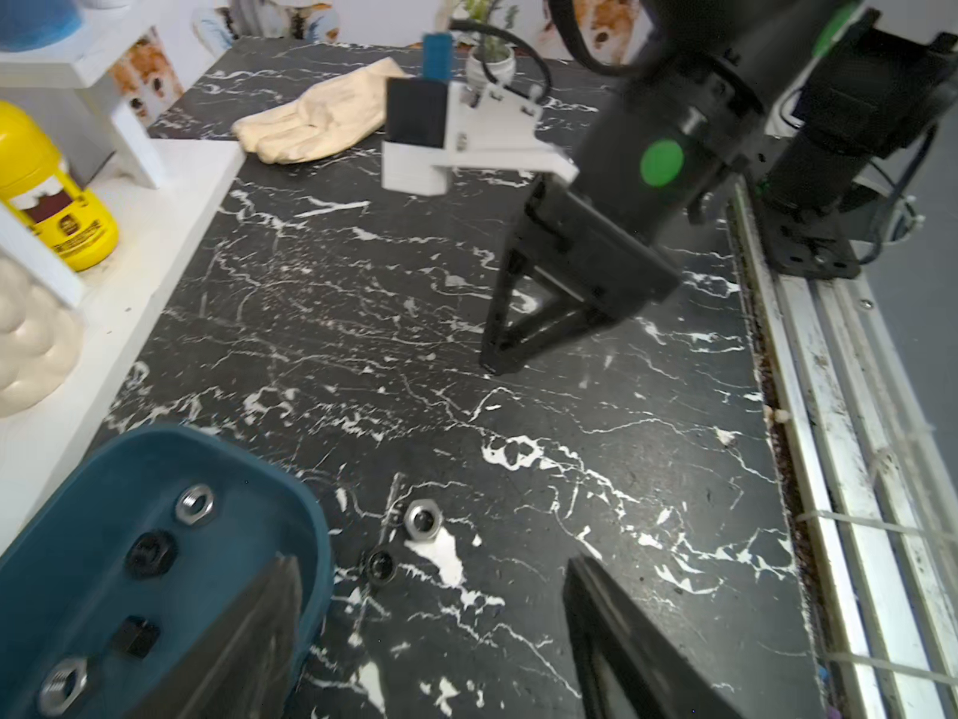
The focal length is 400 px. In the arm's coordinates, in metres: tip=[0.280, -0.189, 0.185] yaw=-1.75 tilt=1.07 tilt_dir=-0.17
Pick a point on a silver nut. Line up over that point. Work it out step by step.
Silver nut: at (197, 500)
Going straight down, the gripper lands at: (446, 618)
Offset right in the image ≈ -0.170 m
Offset up in the image ≈ 0.066 m
Image right, in the arm's axes = (cos(yaw), sin(yaw)) = (cos(-1.75), sin(-1.75)) = (-0.178, -0.984)
Image up, in the arm's axes = (-sin(yaw), cos(yaw)) = (0.984, -0.178)
Move = offset right * image right + offset up * image up = -0.170 * (-0.178, -0.984) + 0.066 * (0.984, -0.178) = (0.095, 0.156) m
Goal = tip + move = (0.280, -0.189) + (0.095, 0.156) = (0.375, -0.033) m
Length of the move = sqrt(0.095^2 + 0.156^2) = 0.183 m
Lined up before moving (within 0.02 m)? 0.183 >= 0.02, so no
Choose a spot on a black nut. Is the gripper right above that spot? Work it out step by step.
Black nut: at (154, 552)
Going straight down, the gripper lands at: (446, 618)
Offset right in the image ≈ -0.189 m
Offset up in the image ≈ 0.035 m
Image right, in the arm's axes = (cos(yaw), sin(yaw)) = (cos(-1.75), sin(-1.75)) = (-0.178, -0.984)
Image up, in the arm's axes = (-sin(yaw), cos(yaw)) = (0.984, -0.178)
Move = offset right * image right + offset up * image up = -0.189 * (-0.178, -0.984) + 0.035 * (0.984, -0.178) = (0.068, 0.180) m
Goal = tip + move = (0.280, -0.189) + (0.068, 0.180) = (0.348, -0.009) m
Length of the move = sqrt(0.068^2 + 0.180^2) = 0.192 m
Lined up (within 0.02 m)? 0.192 >= 0.02, so no
